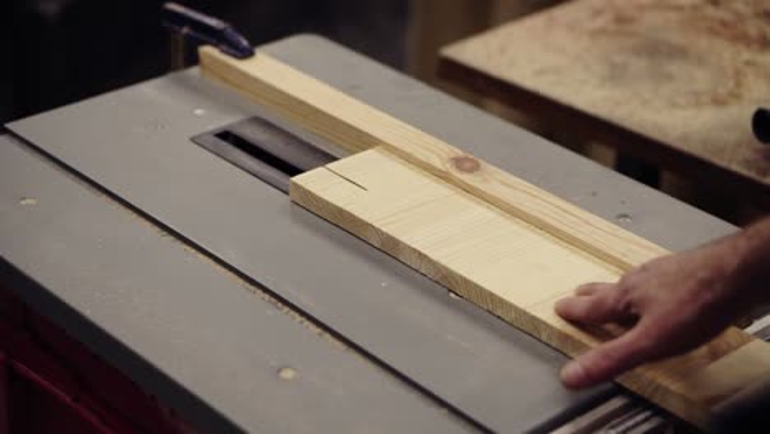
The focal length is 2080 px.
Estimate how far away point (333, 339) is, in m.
1.792
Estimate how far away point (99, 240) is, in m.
1.911
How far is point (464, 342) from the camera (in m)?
1.793
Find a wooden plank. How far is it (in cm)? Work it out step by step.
Position in the image: (422, 153)
Edge pixels: (201, 51), (658, 255)
Span in pixels = √((658 - 201)² + (255 - 51)²) = 500 px
Physical span ≈ 50.0 cm
Distance from the camera = focal length × physical span / span in pixels = 2080 × 50.0 / 500 = 208.0 cm
